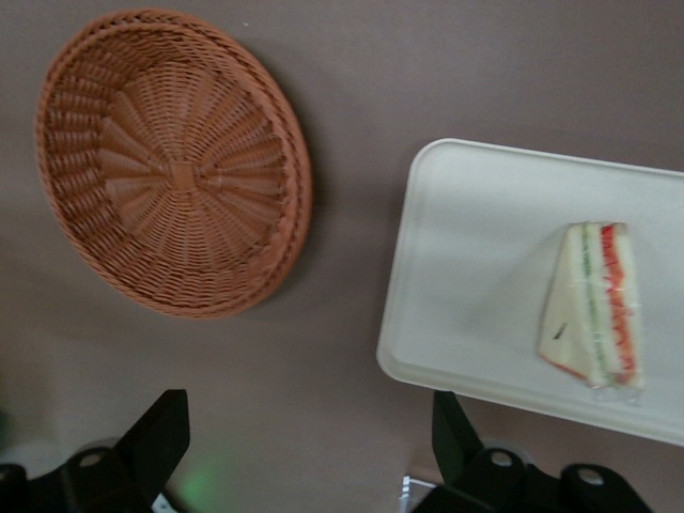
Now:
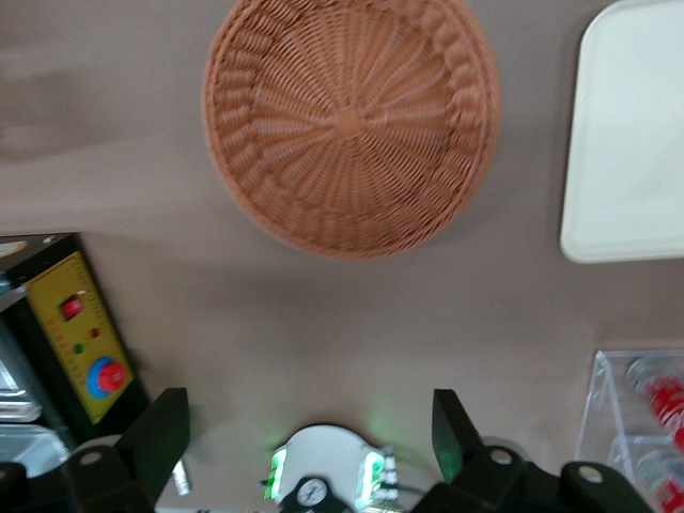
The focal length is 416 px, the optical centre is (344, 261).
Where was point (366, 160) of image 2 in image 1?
[198, 218]
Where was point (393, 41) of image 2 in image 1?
[236, 112]
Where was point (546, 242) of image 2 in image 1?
[367, 348]
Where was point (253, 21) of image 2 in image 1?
[96, 55]
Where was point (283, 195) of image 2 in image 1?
[115, 229]
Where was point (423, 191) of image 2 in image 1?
[247, 264]
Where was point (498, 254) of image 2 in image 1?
[320, 347]
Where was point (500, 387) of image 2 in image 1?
[311, 483]
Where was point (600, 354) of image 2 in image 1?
[406, 479]
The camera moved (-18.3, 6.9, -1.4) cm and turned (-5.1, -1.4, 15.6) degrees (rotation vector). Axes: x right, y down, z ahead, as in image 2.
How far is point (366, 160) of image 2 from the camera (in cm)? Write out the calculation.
Match in image 1: (198, 218)
Lens distortion: small
With the camera's turn undone = (198, 218) rotated by (5.1, 1.4, -15.6) degrees = (197, 221)
Shift in x = 197 - 366 = -169 px
Pixels from centre = 197 - 344 = -147 px
Depth = (focal length · move right - pixels from centre · move ahead) / shift = (416 · (-18.3) - (-147) · (-1.4)) / (-169) = (-7612.8 - 205.8) / (-169) = -7818.6 / (-169) = 46.3 cm
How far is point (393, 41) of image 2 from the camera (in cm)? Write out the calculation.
Match in image 1: (236, 112)
Lens distortion: small
With the camera's turn undone = (236, 112) rotated by (5.1, 1.4, -15.6) degrees = (201, 105)
Shift in x = 201 - 393 = -192 px
Pixels from centre = 201 - 344 = -143 px
Depth = (focal length · move right - pixels from centre · move ahead) / shift = (416 · (-18.3) - (-143) · (-1.4)) / (-192) = (-7612.8 - 200.2) / (-192) = -7813 / (-192) = 40.7 cm
